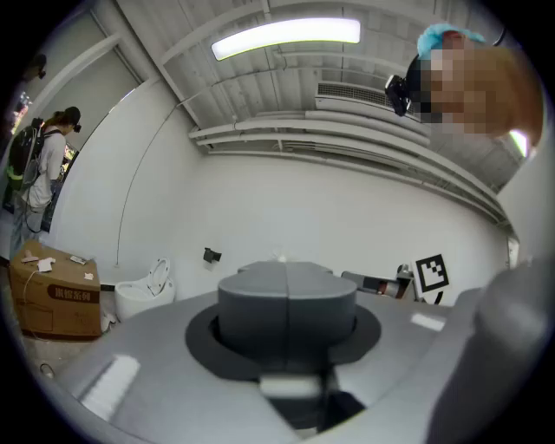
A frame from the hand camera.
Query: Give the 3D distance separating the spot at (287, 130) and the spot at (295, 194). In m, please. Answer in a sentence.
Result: distance from the spot at (287, 130) to the spot at (295, 194) is roughly 0.79 m
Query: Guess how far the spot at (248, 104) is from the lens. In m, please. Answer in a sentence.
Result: From where the picture was taken, the spot at (248, 104) is about 1.34 m away.
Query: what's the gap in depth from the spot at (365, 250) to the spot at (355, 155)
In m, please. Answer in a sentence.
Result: The front-to-back separation from the spot at (365, 250) back to the spot at (355, 155) is 0.24 m.
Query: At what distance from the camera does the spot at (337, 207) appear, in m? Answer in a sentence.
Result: From the viewpoint of this photo, the spot at (337, 207) is 1.31 m away.
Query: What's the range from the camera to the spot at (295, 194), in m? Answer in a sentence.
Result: From the lens, the spot at (295, 194) is about 1.45 m away.
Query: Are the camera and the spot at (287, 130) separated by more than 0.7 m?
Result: yes
